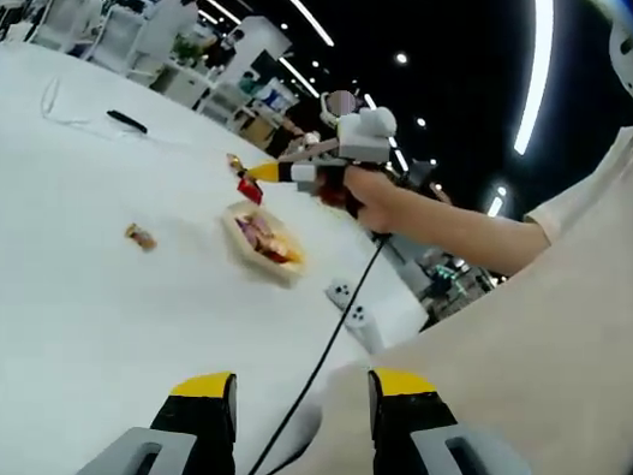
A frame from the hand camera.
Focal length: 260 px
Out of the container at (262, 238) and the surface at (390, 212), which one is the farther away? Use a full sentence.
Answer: Comparing how far the container at (262, 238) and the surface at (390, 212) are from the camera, the farther is the container at (262, 238).
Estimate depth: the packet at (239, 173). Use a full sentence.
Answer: The range from the camera to the packet at (239, 173) is 0.347 m.
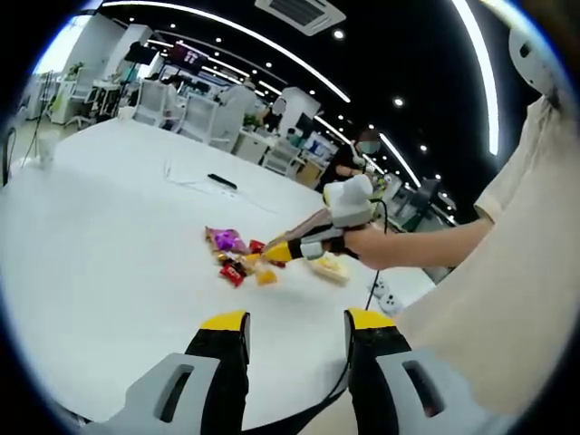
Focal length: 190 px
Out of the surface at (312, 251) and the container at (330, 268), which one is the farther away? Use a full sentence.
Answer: Comparing how far the surface at (312, 251) and the container at (330, 268) are from the camera, the farther is the container at (330, 268).
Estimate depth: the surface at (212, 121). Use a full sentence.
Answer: The range from the camera to the surface at (212, 121) is 1.466 m.
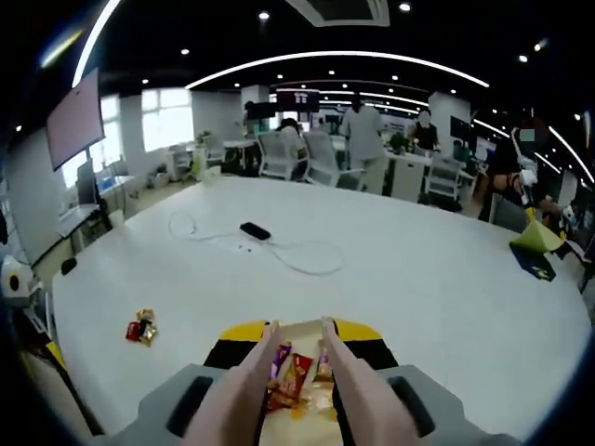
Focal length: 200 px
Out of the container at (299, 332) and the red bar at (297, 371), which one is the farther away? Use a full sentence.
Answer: Comparing how far the container at (299, 332) and the red bar at (297, 371) are from the camera, the farther is the container.
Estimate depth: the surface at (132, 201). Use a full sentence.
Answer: The range from the camera to the surface at (132, 201) is 3.072 m.
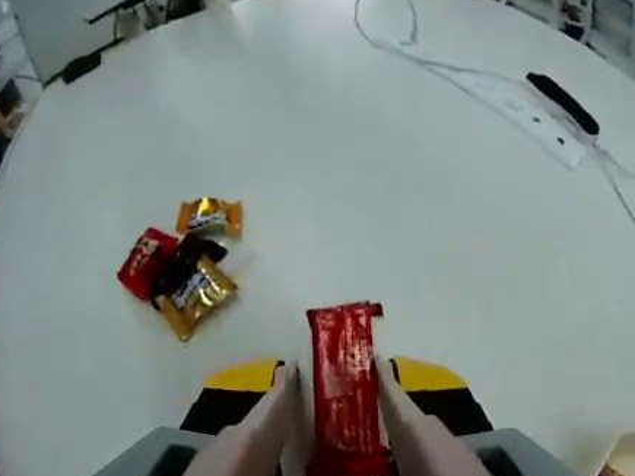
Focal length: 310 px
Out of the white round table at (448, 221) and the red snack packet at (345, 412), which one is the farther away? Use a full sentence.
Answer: Comparing how far the white round table at (448, 221) and the red snack packet at (345, 412) are from the camera, the farther is the white round table.
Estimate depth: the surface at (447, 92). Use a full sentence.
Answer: The range from the camera to the surface at (447, 92) is 0.263 m.
